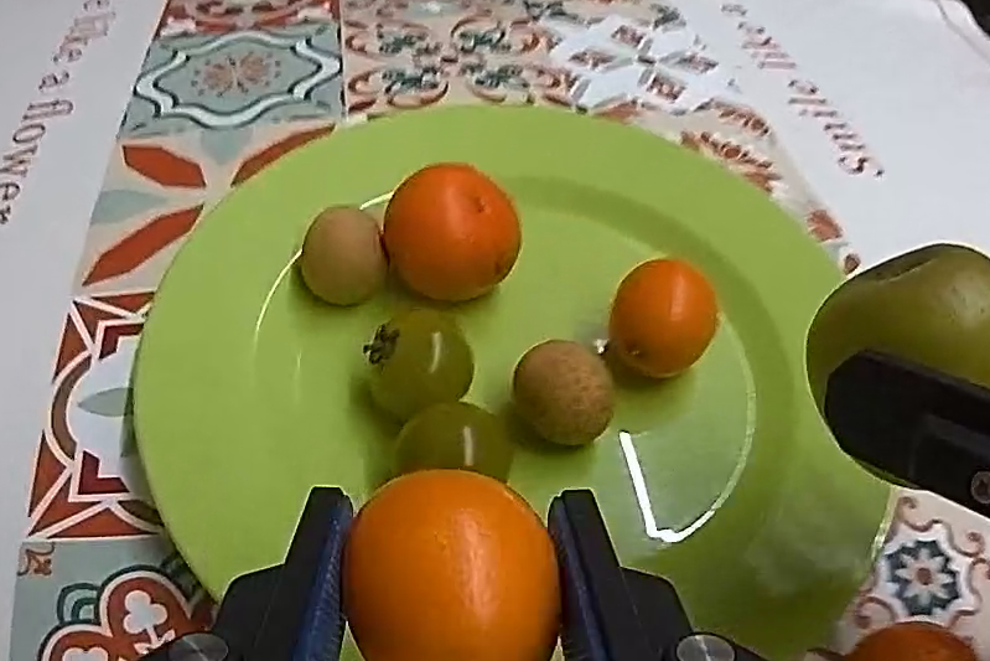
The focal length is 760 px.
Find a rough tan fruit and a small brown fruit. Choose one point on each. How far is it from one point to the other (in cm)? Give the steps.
Rough tan fruit: at (561, 391), depth: about 19.0 cm
Small brown fruit: at (345, 254), depth: about 21.6 cm
Offset in the image plane: about 6.9 cm
Depth offset = 21.6 - 19.0 = 2.6 cm
Straight-line distance = sqrt(offset in the image plane^2 + depth offset^2) = sqrt(6.9^2 + 2.6^2) = 7.4 cm
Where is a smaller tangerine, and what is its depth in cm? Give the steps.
Location: (664, 316)
Edge pixels: (627, 371), (695, 267)
Apparent size = sqrt((695 - 627)^2 + (371 - 267)^2) = 124 px
True size: about 3.5 cm
Distance from the camera = focal length * true size / apparent size = 760 * 3.5 / 124 = 21.5 cm
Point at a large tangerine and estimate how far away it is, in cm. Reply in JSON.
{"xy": [454, 233], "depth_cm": 21.1}
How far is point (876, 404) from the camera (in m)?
0.11
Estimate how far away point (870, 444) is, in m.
0.11
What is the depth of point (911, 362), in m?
0.11
